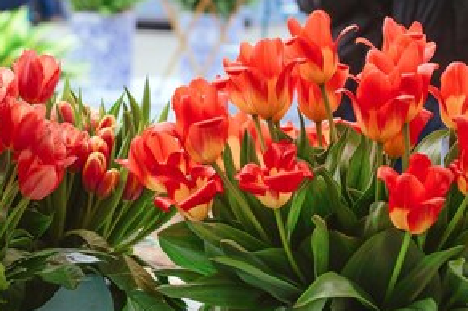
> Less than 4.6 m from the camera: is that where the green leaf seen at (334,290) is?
yes
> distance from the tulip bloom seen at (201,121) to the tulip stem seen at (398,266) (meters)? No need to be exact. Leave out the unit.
0.2
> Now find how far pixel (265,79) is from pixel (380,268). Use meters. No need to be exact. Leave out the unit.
0.2
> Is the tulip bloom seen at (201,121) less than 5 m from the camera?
yes
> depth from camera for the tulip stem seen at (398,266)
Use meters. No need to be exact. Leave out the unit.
2.0
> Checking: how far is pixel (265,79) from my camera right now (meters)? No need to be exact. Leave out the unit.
2.0
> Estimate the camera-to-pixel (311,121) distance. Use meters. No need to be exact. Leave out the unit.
2.1
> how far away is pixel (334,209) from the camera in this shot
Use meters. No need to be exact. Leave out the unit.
2.1
